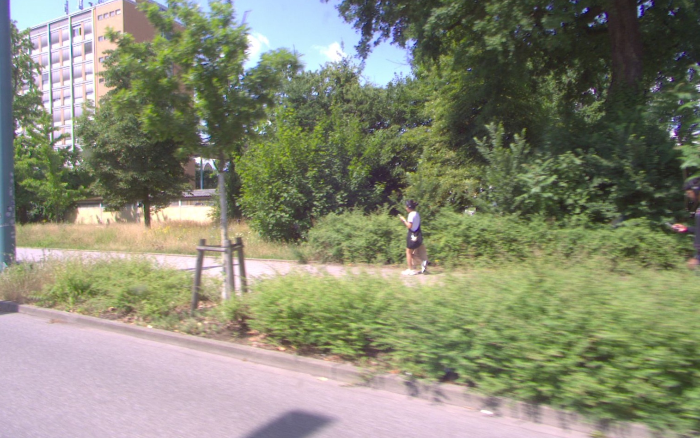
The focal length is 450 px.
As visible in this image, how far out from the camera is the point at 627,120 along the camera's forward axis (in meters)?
10.4

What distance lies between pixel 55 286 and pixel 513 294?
25.0 feet

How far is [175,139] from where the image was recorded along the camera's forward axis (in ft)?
21.4

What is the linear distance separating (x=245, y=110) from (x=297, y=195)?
1038 centimetres

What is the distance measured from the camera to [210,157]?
22.1 feet

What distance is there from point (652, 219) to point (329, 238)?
767cm

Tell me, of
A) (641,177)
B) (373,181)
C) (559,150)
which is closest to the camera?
(641,177)

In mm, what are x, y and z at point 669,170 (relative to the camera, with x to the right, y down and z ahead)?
(6600, -953, 9123)

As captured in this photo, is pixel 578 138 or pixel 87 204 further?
pixel 87 204

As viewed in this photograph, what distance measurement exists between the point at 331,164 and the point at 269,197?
9.08ft

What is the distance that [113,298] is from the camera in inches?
280

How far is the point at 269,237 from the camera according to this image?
645 inches

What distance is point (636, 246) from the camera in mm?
8501

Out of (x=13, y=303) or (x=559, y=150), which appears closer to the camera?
(x=13, y=303)

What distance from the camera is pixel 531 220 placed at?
11.0 m

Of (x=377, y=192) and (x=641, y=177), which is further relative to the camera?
(x=377, y=192)

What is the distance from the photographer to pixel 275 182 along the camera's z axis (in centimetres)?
1730

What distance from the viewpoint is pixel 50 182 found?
30.7 metres

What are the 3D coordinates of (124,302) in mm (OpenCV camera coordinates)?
(-3431, 1221, 7046)

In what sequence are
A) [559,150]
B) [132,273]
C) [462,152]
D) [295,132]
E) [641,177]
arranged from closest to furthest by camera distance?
[132,273] < [641,177] < [559,150] < [295,132] < [462,152]

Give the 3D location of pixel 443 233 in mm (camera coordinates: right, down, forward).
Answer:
(2220, 322, 10666)

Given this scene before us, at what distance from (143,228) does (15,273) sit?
15.3 meters

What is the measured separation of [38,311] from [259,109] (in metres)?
5.14
